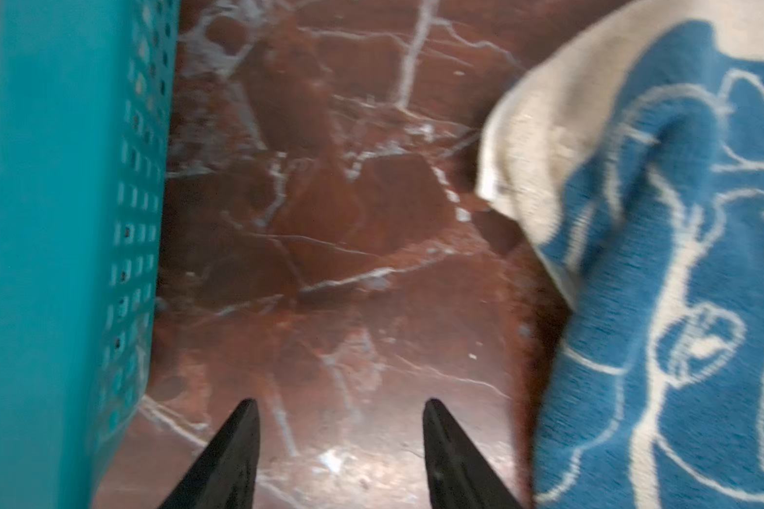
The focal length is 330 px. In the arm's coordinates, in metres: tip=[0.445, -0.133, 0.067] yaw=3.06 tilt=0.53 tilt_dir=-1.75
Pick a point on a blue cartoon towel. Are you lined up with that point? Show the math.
Blue cartoon towel: pixel (646, 158)
Going straight down, the gripper lands at: (331, 360)
Offset right in the image ≈ 0.113 m
Offset up in the image ≈ 0.076 m
Image right, in the arm's axes = (cos(yaw), sin(yaw)) = (cos(3.06), sin(3.06)) = (-0.997, 0.082)
Image up, in the arm's axes = (-sin(yaw), cos(yaw)) = (-0.082, -0.997)
Move = offset right · image right + offset up · image up = 0.113 · (-0.997, 0.082) + 0.076 · (-0.082, -0.997) = (-0.119, -0.067) m
Goal = tip + move = (0.445, -0.133) + (-0.119, -0.067) = (0.326, -0.200) m
Length of the move = √((-0.119)² + (-0.067)²) = 0.137 m
Lined up (within 0.02 m)? 0.137 ≥ 0.02, so no
